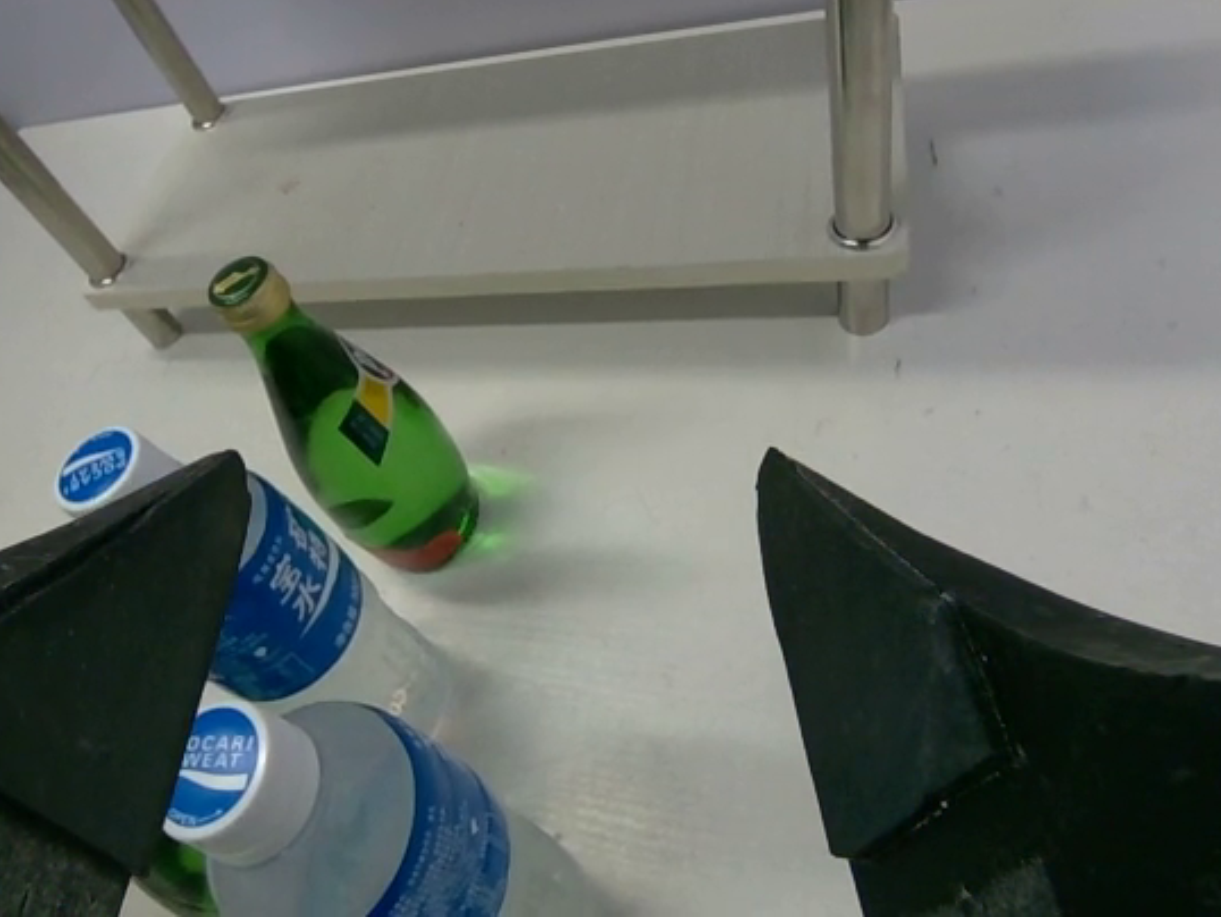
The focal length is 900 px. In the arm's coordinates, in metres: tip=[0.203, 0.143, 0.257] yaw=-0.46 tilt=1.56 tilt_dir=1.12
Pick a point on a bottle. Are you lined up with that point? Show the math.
Bottle: at (371, 450)
Going straight down, the gripper lands at: (720, 820)
Error right in the picture ≈ -0.116 m
Error up in the picture ≈ 0.128 m
Picture right, in the arm's axes = (cos(yaw), sin(yaw)) = (cos(-0.46), sin(-0.46)) = (0.896, -0.444)
Picture up, in the arm's axes = (-sin(yaw), cos(yaw)) = (0.444, 0.896)
Move = error right × picture right + error up × picture up = -0.116 × (0.896, -0.444) + 0.128 × (0.444, 0.896) = (-0.047, 0.166) m
Goal = tip + move = (0.203, 0.143) + (-0.047, 0.166) = (0.156, 0.309) m
Distance to move = √((-0.047)² + 0.166²) = 0.173 m
Lined up (within 0.02 m)? 0.173 ≥ 0.02, so no
